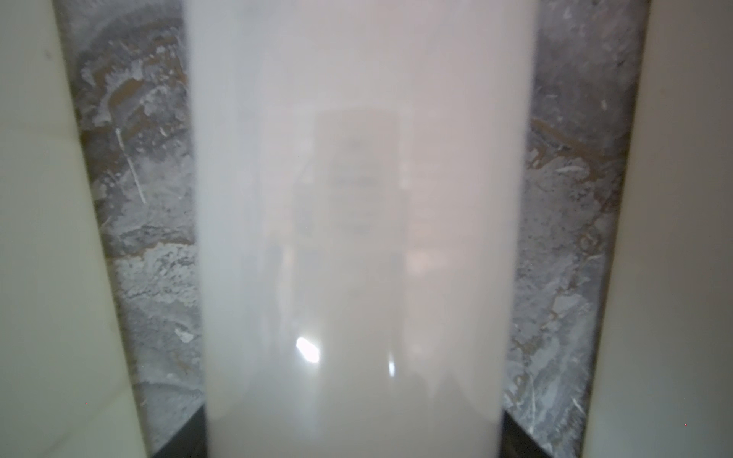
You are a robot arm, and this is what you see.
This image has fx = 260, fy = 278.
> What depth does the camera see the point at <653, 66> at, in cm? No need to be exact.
The camera is 9 cm from the point at <653, 66>.
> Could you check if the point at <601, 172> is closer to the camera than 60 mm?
no
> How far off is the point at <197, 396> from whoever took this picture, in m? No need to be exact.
Roughly 0.11 m.
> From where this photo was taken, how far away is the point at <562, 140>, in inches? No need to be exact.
Around 4 in.
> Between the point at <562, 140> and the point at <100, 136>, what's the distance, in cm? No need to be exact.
Close to 17 cm.
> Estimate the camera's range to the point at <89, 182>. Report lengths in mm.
Close to 97 mm.
